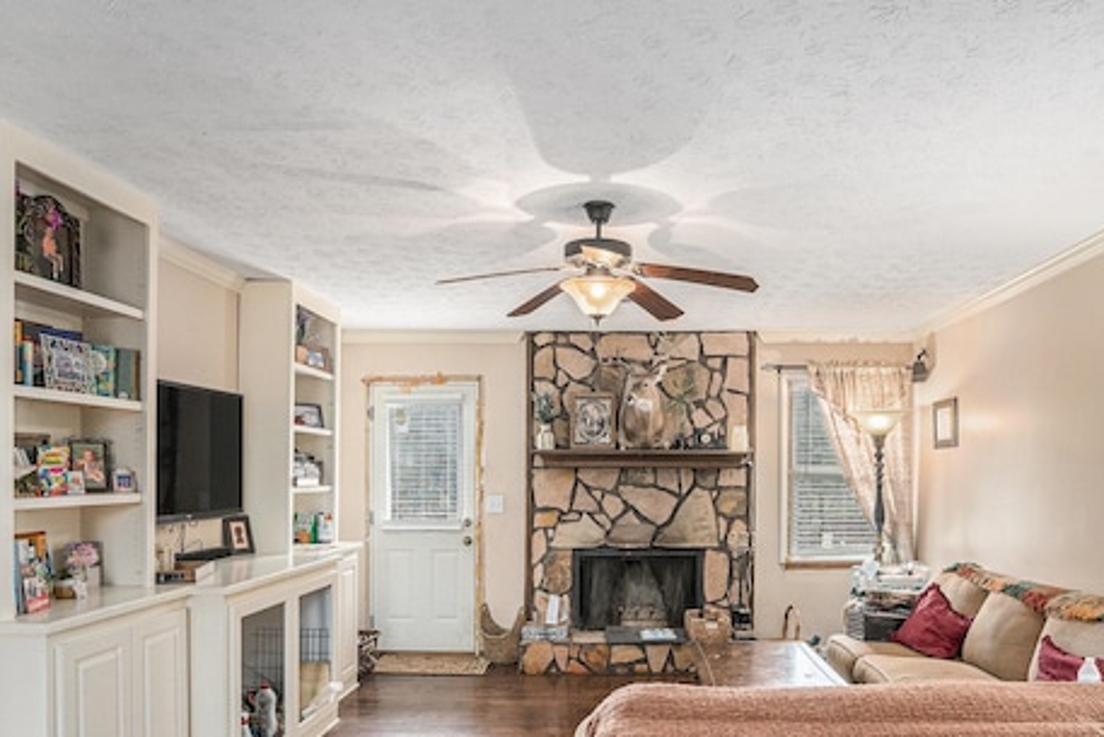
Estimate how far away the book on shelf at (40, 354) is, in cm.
263.5
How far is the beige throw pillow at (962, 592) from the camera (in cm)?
445.7
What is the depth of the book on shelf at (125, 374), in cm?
302.0
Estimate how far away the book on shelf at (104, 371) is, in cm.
293.6
